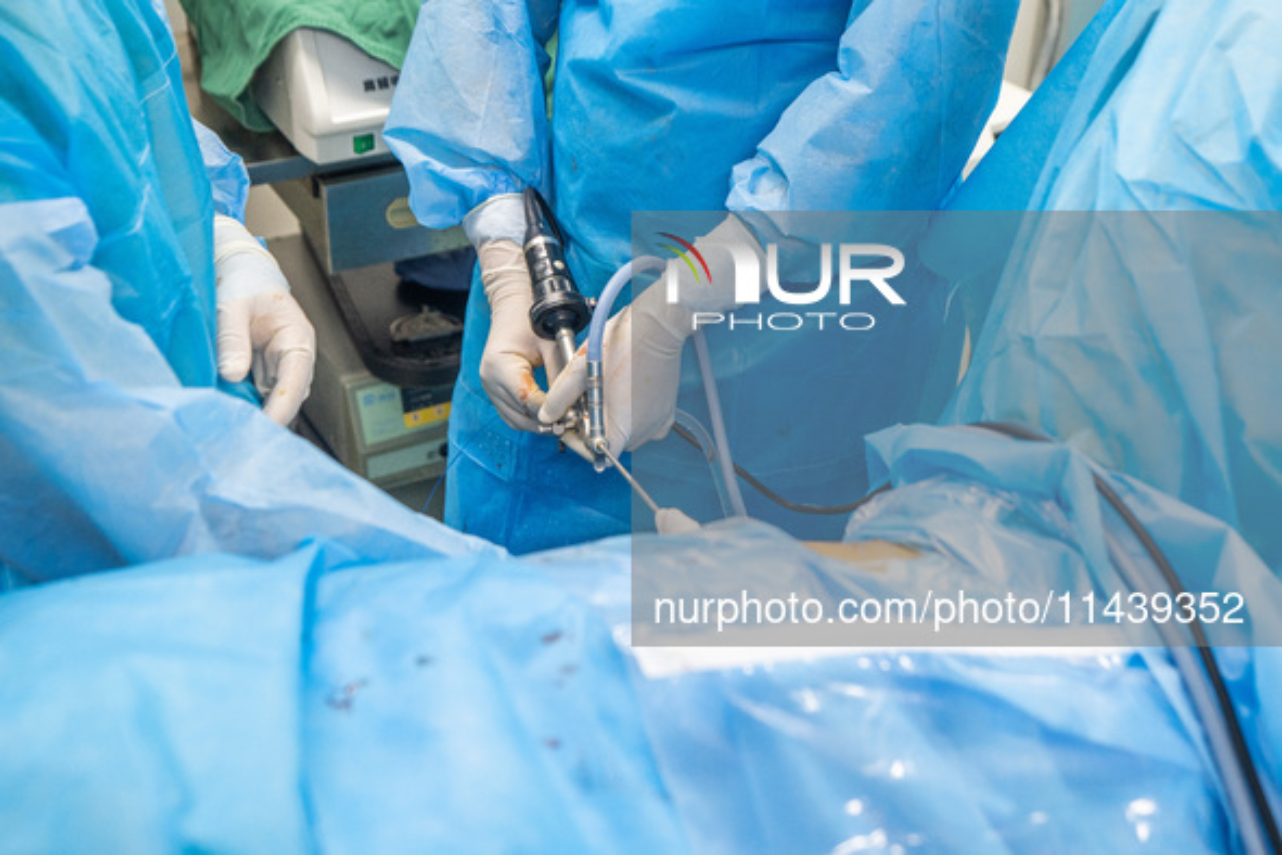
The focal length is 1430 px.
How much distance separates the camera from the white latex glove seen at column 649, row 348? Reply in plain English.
Close to 1016 mm.
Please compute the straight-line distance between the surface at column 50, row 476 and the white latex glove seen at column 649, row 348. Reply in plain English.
The distance is about 459 mm.
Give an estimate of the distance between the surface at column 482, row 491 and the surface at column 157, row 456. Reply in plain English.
approx 540 mm
